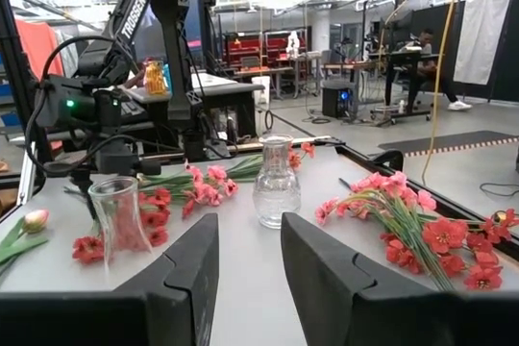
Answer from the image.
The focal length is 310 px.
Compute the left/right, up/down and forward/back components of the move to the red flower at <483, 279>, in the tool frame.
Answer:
26.4 cm right, then 15.7 cm down, then 16.3 cm forward
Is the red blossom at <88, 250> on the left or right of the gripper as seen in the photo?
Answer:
left
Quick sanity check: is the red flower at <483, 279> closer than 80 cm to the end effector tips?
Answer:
yep
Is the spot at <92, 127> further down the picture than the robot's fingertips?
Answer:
nope
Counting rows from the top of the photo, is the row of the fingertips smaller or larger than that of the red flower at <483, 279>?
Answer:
smaller
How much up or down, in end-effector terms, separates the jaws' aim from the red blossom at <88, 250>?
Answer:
19.2 cm down
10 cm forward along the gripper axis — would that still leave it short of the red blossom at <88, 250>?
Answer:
yep
